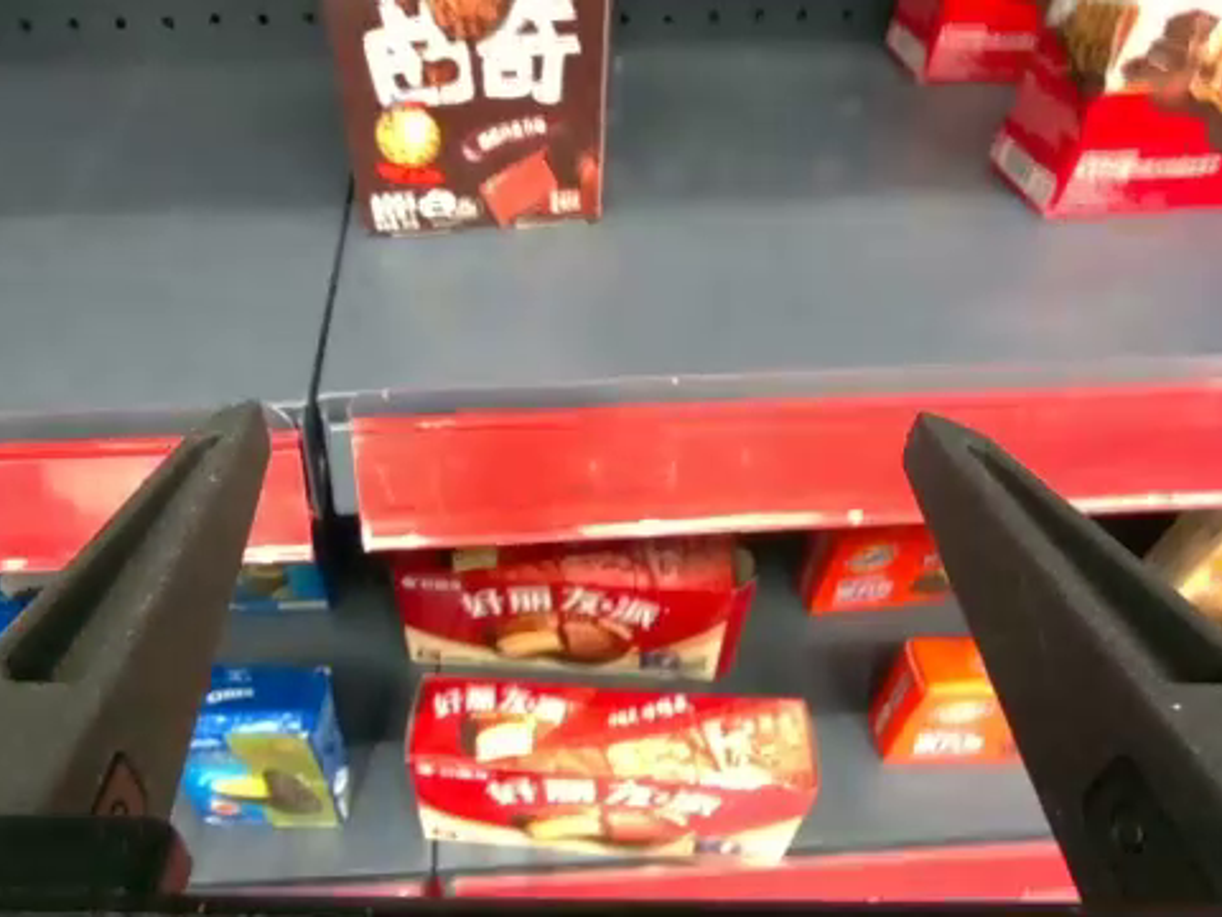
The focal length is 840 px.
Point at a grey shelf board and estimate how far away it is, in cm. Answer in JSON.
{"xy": [818, 661], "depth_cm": 63.9}
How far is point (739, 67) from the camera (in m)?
0.449
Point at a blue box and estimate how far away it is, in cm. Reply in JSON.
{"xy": [268, 767], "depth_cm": 51.4}
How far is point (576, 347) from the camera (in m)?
0.279
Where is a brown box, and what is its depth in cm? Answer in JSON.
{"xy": [472, 75], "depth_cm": 29.8}
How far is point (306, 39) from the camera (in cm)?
45.0
